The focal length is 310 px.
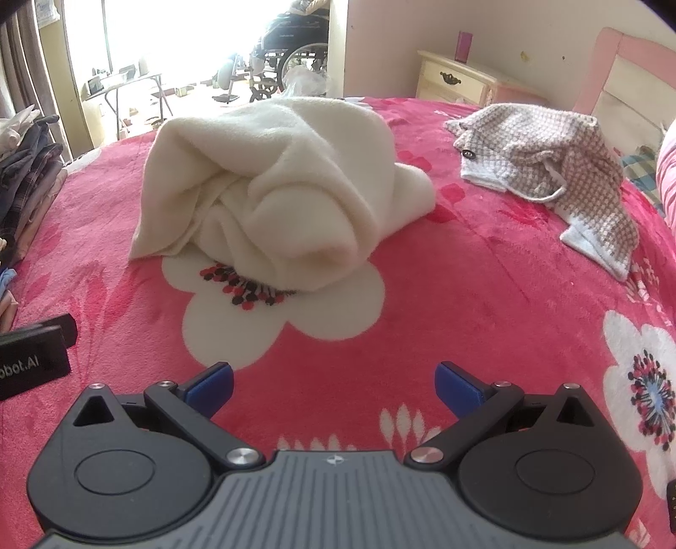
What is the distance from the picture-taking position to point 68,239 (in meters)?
0.34

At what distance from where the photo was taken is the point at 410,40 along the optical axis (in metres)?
1.23

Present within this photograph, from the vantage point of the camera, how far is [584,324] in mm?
286

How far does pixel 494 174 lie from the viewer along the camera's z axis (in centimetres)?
46.1

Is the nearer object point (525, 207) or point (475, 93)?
point (525, 207)

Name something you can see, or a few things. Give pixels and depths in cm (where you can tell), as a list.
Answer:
- pink headboard [625, 80]
- crumpled cream fleece garment [278, 181]: 22.8 cm
- checked brown-and-white garment [557, 156]: 40.4 cm
- cream nightstand [460, 82]: 108.4 cm
- pink flowered bedspread [485, 295]: 30.5 cm

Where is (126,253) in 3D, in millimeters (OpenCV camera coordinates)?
(-256, -45, 323)

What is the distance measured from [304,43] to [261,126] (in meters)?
1.89

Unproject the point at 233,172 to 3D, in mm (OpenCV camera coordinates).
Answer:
(-104, -120, 294)

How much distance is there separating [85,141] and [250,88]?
1.17 m

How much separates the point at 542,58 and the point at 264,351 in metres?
1.71

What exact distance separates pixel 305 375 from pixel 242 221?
14.5 centimetres

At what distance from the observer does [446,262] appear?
0.33 metres

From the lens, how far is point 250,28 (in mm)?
2079

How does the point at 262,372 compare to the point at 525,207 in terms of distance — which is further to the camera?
the point at 525,207

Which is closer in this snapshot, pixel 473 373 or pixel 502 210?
pixel 473 373

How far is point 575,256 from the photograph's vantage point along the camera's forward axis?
0.36 m

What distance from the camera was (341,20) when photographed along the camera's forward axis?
46.67 inches
